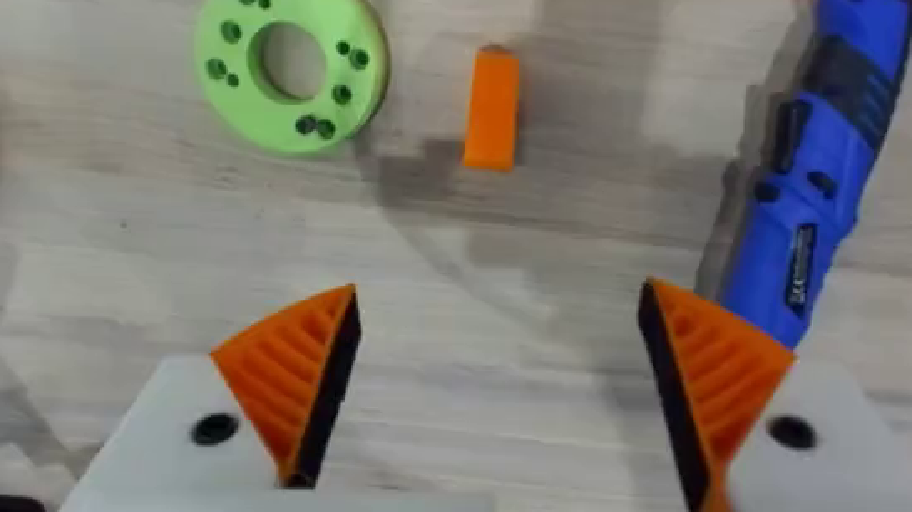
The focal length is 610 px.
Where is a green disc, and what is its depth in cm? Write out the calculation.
Position in the image: (295, 126)
Endpoints: (198, 66), (389, 66)
Span in the image = 389 - 198 = 191 px
Real span ≈ 9.2 cm
Depth = focal length * real span / span in the image = 610 * 9.2 / 191 = 29.4 cm
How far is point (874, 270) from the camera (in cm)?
35.8
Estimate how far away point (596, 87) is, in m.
0.319
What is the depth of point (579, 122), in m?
0.326
